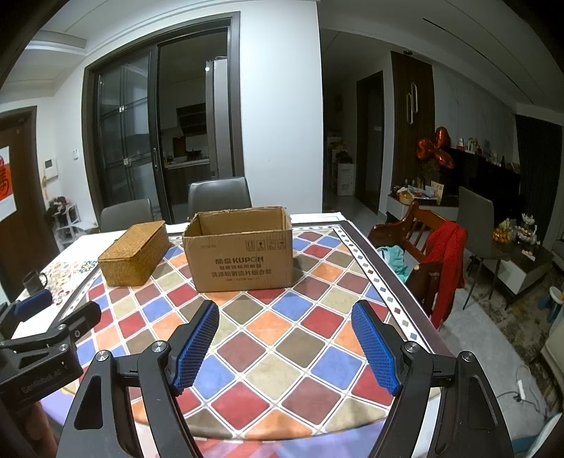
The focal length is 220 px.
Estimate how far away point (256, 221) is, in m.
0.564
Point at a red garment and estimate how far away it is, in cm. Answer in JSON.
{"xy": [444, 260], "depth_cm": 60.2}
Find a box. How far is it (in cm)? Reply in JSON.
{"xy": [241, 257], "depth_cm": 44.4}
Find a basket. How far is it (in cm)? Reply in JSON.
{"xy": [135, 253], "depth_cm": 47.6}
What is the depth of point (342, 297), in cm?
46.2
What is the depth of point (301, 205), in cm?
170.4
